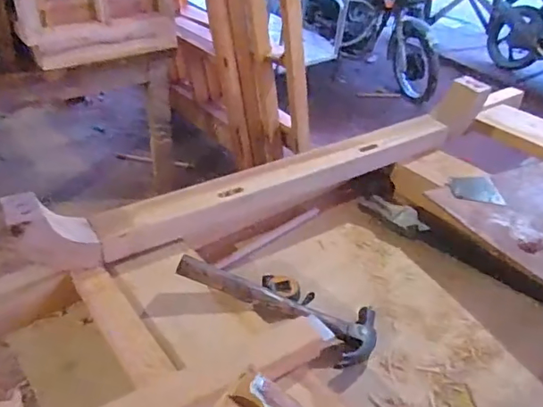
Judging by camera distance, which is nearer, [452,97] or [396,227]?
[396,227]

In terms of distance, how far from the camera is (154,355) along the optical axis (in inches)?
27.81

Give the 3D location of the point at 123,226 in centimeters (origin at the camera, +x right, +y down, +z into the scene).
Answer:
(-24.2, 3.7, 83.7)

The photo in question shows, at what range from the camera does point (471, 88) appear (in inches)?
46.85

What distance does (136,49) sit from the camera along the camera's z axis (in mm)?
1909

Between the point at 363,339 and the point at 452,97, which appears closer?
the point at 363,339

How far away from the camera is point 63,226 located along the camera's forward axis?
76.4 centimetres

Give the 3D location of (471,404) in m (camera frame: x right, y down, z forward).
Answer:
(0.284, 0.286, 0.726)

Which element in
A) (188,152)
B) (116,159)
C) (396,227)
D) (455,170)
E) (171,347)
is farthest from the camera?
(116,159)

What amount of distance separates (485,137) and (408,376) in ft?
2.489

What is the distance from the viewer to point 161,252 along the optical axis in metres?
0.869

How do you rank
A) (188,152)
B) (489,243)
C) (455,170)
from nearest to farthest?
(489,243)
(455,170)
(188,152)

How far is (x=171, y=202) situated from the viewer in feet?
2.910

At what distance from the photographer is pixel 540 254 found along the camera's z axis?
0.876 meters

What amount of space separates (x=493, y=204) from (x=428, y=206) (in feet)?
0.401

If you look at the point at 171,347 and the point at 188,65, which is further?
the point at 188,65

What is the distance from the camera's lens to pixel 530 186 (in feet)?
3.400

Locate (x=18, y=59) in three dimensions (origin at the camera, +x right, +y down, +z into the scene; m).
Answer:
(-0.905, -0.515, 1.827)

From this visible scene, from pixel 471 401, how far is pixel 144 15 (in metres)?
1.686

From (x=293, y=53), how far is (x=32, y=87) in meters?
1.002

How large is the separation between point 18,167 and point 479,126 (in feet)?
5.807

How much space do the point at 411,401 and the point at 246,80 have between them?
1.738m

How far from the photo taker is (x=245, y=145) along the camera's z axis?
242.0 cm
